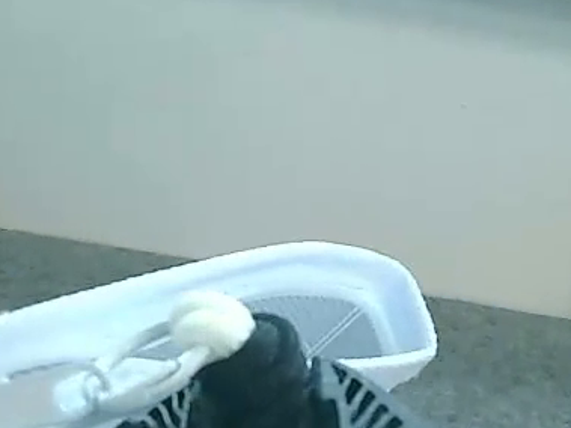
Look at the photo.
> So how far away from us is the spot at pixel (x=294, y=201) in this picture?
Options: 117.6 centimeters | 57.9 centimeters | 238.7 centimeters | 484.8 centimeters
57.9 centimeters
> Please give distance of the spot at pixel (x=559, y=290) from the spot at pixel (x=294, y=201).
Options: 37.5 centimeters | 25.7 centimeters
25.7 centimeters
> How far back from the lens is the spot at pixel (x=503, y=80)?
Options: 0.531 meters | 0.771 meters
0.531 meters
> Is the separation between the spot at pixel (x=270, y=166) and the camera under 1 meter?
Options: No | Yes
Yes
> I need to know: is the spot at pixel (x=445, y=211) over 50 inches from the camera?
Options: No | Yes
No
